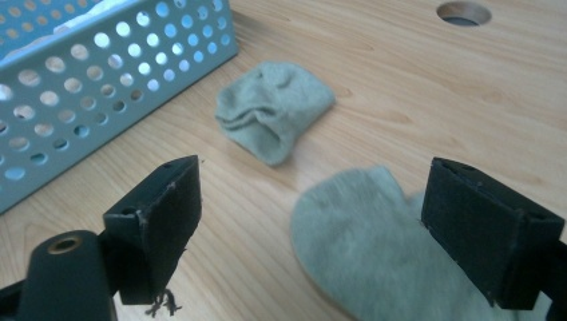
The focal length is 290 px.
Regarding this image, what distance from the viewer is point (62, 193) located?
19.8 centimetres

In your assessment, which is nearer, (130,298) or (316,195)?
(130,298)

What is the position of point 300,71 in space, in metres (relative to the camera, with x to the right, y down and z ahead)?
(0.013, -0.067, 0.220)

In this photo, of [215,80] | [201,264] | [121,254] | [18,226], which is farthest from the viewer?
[215,80]

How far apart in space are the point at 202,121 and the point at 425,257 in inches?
6.99

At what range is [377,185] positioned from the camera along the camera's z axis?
0.566 ft

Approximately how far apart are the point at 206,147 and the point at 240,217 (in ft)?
0.208

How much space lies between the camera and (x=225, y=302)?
0.150m

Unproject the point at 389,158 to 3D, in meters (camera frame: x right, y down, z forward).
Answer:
(0.072, -0.001, 0.194)

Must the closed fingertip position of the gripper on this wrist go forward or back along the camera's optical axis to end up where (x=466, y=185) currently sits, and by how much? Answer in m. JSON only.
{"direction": "back", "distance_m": 0.036}

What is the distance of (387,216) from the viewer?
0.530ft

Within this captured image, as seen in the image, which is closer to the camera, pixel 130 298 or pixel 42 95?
pixel 130 298

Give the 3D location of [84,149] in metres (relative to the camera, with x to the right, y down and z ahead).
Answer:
(-0.143, -0.008, 0.209)

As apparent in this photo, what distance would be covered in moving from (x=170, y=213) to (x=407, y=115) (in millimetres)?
191

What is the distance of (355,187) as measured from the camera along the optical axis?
6.76 inches

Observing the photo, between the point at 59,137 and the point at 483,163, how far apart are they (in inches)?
10.94

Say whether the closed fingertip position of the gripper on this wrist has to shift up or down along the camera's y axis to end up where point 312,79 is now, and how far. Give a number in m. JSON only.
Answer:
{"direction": "up", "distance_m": 0.067}

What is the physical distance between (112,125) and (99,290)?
7.82 inches

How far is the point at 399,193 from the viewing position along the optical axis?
0.552 feet

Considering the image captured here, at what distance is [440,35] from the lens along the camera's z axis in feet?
0.888

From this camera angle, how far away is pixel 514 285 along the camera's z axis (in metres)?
0.066

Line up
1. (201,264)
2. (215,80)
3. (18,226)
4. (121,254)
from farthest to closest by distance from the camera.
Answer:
(215,80), (18,226), (201,264), (121,254)

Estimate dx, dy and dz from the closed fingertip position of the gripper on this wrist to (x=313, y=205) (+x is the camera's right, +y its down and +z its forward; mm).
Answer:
(8, 19, 53)

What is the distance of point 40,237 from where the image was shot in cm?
18.0

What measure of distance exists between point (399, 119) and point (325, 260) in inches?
4.75

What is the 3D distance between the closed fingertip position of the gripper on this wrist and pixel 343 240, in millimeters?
62

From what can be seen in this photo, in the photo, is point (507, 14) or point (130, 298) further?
point (507, 14)
